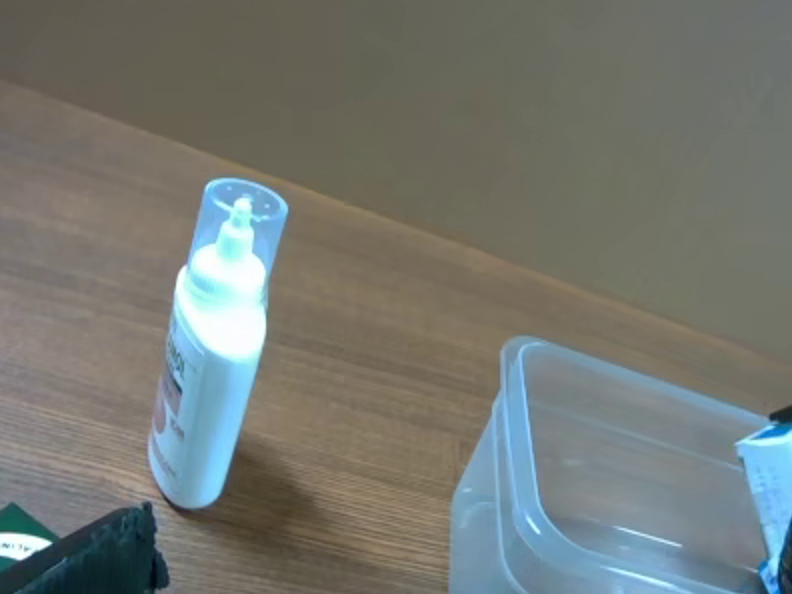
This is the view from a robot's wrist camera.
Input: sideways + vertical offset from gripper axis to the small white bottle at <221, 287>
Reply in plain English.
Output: The gripper should go 92 mm to the left and 24 mm down.
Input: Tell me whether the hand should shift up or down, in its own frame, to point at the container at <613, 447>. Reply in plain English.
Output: To aim directly at the container at <613, 447>, the end effector must shift, in its own frame, down.
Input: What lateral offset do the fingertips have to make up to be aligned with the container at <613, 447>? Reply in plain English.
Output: Estimate: 74 mm to the right.
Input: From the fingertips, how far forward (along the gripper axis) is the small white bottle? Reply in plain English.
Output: Roughly 145 mm ahead of the tips.
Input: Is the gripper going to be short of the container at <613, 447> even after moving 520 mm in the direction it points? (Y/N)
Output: N
